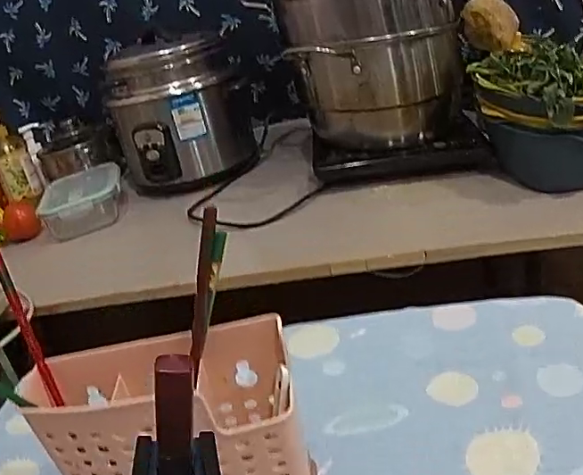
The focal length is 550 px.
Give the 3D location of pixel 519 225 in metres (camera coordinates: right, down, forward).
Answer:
(0.289, -0.023, 0.658)

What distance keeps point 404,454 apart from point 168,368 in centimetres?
37.1

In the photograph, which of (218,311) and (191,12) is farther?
(191,12)

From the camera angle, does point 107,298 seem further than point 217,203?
No

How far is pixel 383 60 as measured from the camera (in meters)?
0.751

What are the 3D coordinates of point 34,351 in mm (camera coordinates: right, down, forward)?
(-190, 82, 373)

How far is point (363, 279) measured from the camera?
2.368 feet

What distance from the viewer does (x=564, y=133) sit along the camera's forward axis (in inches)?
25.72

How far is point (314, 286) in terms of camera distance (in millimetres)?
720

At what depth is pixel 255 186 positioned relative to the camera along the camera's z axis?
0.932 metres

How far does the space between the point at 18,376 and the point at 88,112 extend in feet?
2.293

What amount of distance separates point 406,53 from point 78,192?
0.581 m

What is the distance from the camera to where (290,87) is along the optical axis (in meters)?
1.198

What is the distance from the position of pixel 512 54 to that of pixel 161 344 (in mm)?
680

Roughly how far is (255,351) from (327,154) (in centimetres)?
53.6

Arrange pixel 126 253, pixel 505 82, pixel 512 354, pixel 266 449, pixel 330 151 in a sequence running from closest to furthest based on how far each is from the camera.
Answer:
pixel 266 449 < pixel 512 354 < pixel 505 82 < pixel 126 253 < pixel 330 151

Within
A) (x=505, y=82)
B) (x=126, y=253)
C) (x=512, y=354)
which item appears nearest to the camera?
(x=512, y=354)

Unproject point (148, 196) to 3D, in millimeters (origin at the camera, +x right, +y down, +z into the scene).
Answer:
(-262, -78, 1001)

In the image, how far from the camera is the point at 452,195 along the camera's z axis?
0.763 m

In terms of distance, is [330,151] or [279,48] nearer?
[330,151]

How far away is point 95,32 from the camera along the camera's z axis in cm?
111.4

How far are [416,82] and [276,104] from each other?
0.495 metres

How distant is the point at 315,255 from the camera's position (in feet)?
2.240
